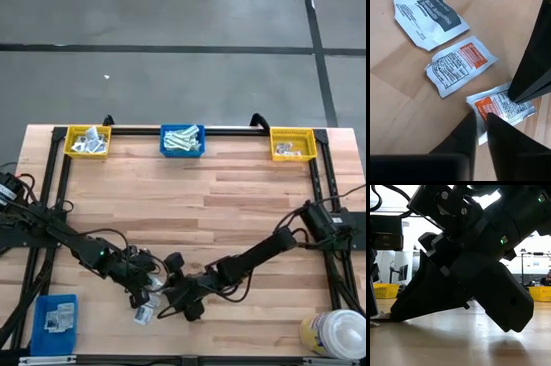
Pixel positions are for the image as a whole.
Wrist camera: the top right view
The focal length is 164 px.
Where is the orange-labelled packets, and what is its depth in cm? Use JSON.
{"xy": [460, 64], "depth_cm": 12.6}
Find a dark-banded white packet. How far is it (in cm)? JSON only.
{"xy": [429, 20], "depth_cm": 12.7}
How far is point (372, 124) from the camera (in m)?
0.09
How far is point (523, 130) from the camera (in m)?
0.13
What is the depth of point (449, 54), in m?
0.12
